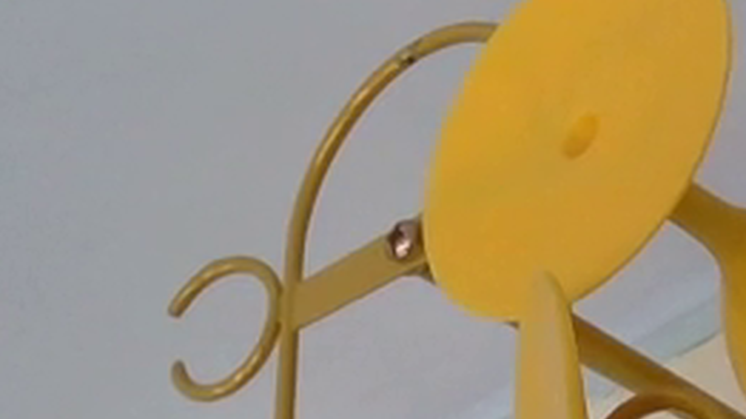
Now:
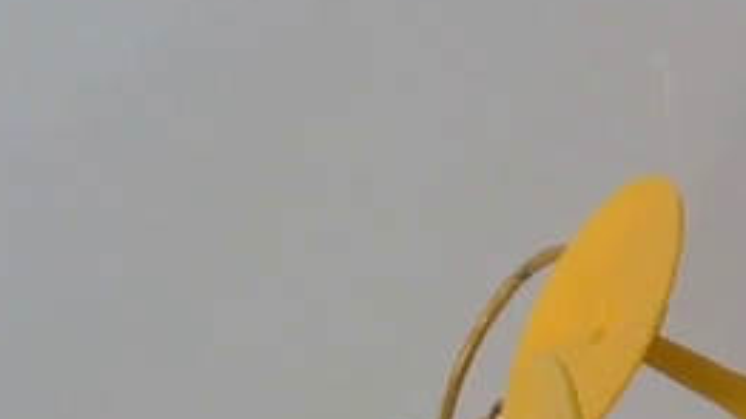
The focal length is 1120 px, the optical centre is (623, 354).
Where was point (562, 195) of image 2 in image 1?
out of view
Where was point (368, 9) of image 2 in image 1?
out of view
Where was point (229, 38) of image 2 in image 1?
out of view
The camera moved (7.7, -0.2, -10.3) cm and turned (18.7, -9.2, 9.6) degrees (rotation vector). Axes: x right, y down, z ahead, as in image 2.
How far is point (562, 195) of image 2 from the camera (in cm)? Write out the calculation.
Match in image 1: out of view, so can't triangulate
Depth by eye ≈ 51.8 cm
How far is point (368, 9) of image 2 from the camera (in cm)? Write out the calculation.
Match in image 1: out of view, so can't triangulate
Depth by eye ≈ 45.4 cm
